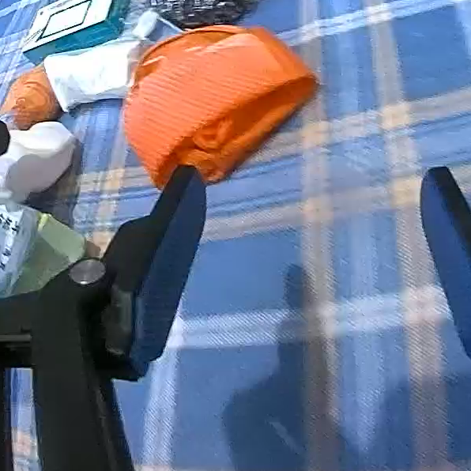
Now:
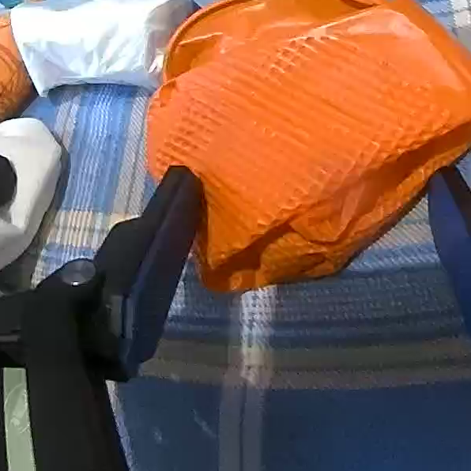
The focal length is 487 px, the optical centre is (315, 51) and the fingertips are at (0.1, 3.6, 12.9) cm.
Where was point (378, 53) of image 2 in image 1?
[236, 55]
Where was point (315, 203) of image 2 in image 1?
[201, 129]
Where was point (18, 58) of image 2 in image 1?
[50, 89]
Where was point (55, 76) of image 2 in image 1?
[74, 97]
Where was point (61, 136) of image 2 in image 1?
[77, 133]
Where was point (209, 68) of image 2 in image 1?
[156, 73]
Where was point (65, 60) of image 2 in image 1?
[80, 86]
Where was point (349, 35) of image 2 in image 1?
[222, 48]
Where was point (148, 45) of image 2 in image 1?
[127, 71]
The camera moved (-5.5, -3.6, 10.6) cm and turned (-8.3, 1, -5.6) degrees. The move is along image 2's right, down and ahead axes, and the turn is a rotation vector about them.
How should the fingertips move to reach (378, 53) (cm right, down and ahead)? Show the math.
In image 1: (236, 55)
Lens distortion: small
With the camera's turn undone = (236, 55) rotated by (8.3, -1, 5.6) degrees = (230, -24)
Shift in x = 230 − 378 = -148 px
Pixels from centre = 230 − 315 = -85 px
Depth = (focal length × move right − pixels from centre × move ahead) / shift = (487 × (-5.5) − (-85) × 10.6) / (-148) = (-2678.5 − (-901)) / (-148) = -1777.5 / (-148) = 12.0 cm
Right of the camera = (x − centre x) × depth / focal length = (378 − 315) × 12.0 / 487 = 1.6 cm
Down from the camera = (y − centre y) × depth / focal length = (53 − 51) × 12.0 / 487 = 0.0 cm
Offset = (right, down, depth) − fingertips = (1.6, 0.0, 12.0) − (0.1, 3.6, 12.9) = (1.5, -3.6, -0.9) cm
Would the fingertips close on that exact spot? no
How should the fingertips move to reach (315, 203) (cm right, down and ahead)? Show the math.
In image 1: (201, 129)
Lens distortion: small
With the camera's turn undone = (201, 129) rotated by (8.3, -1, 5.6) degrees = (190, 46)
Shift in y = 46 − 203 = -157 px
Pixels from centre = 46 − 51 = -5 px
Depth = (focal length × move down − pixels from centre × move ahead) / shift = (487 × (-3.6) − (-5) × 10.6) / (-157) = (-1753.2 − (-53)) / (-157) = -1700.2 / (-157) = 10.8 cm
Right of the camera = (x − centre x) × depth / focal length = (315 − 315) × 10.8 / 487 = 0.0 cm
Down from the camera = (y − centre y) × depth / focal length = (203 − 51) × 10.8 / 487 = 3.4 cm
Offset = (right, down, depth) − fingertips = (0.0, 3.4, 10.8) − (0.1, 3.6, 12.9) = (-0.1, -0.2, -2.1) cm
Would the fingertips close on that exact spot? yes
